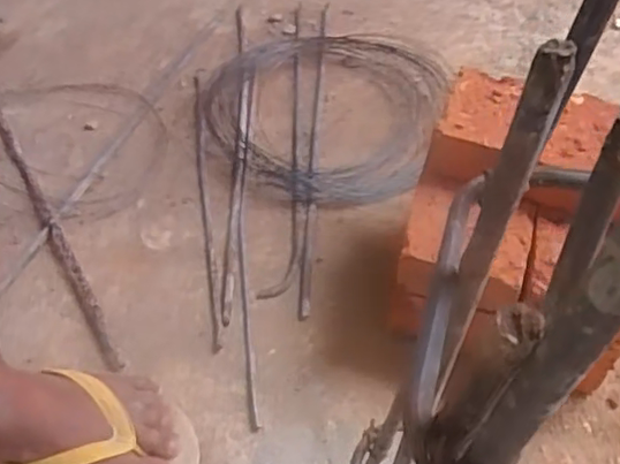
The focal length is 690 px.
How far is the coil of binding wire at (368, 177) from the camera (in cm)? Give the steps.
Endpoints: (200, 103), (443, 103)
Actual size ≈ 31.0 cm
Size in the image = 443 - 200 = 243 px
Depth = focal length · actual size / size in the image = 690 · 31.0 / 243 = 88.0 cm
